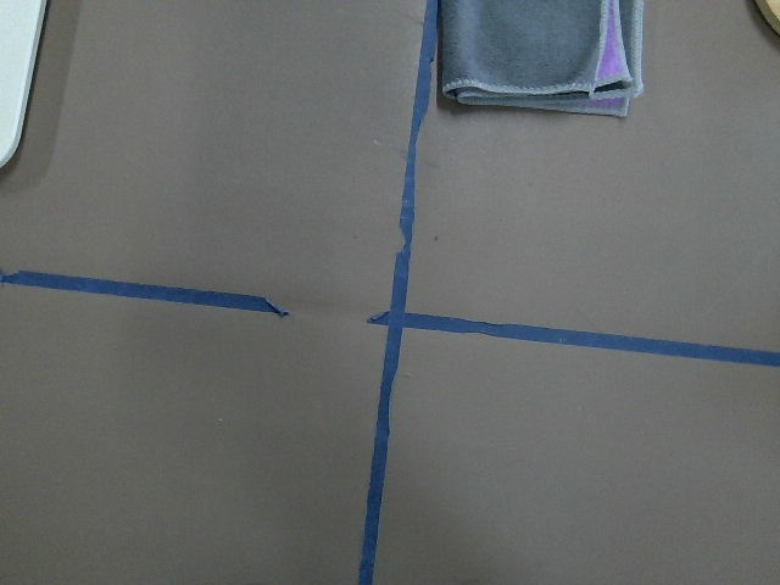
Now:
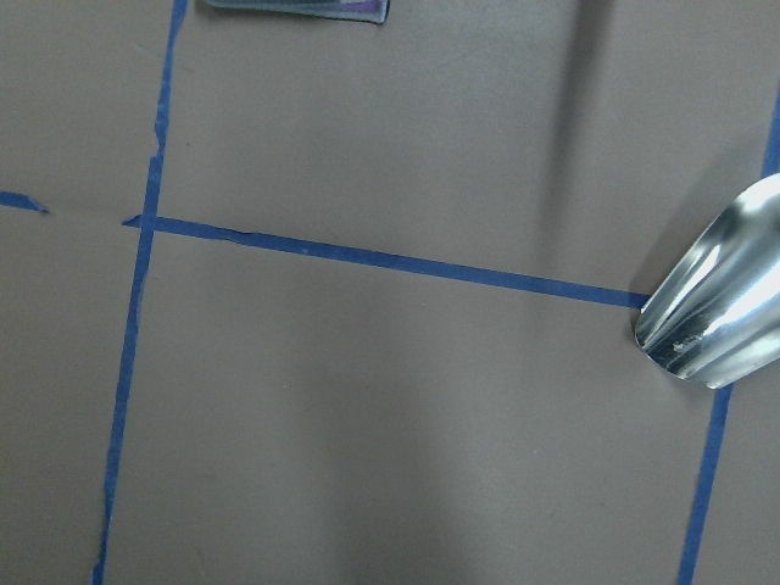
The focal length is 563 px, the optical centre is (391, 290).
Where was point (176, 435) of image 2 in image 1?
[433, 538]
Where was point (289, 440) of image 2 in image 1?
[553, 533]
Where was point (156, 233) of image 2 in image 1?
[405, 329]
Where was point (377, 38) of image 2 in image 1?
[620, 132]
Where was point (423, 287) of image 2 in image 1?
[679, 368]
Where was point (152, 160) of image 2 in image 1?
[399, 256]
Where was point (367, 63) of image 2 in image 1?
[611, 155]
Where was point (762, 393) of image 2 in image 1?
out of view
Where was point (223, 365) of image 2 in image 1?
[480, 460]
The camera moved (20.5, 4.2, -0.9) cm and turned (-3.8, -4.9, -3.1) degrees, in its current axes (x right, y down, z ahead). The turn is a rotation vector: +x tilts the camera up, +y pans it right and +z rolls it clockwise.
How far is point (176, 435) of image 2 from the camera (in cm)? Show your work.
In image 1: (433, 538)
Lens distortion: small
Corrected for the turn = (433, 538) rotated by (3.8, 4.9, 3.1) degrees = (468, 500)
Parallax in x = 468 - 176 = 292 px
Pixels from centre = 468 - 391 = 77 px
Depth = (focal length * move right - pixels from centre * move ahead) / parallax = (563 * 20.5 - 77 * (-0.9)) / 292 = (11541.5 - (-69.3)) / 292 = 11610.8 / 292 = 39.8 cm
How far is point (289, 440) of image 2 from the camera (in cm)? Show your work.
In image 1: (553, 533)
Lens distortion: small
Corrected for the turn = (553, 533) rotated by (3.8, 4.9, 3.1) degrees = (589, 505)
Parallax in x = 589 - 289 = 300 px
Pixels from centre = 589 - 391 = 198 px
Depth = (focal length * move right - pixels from centre * move ahead) / parallax = (563 * 20.5 - 198 * (-0.9)) / 300 = (11541.5 - (-178.2)) / 300 = 11719.7 / 300 = 39.1 cm
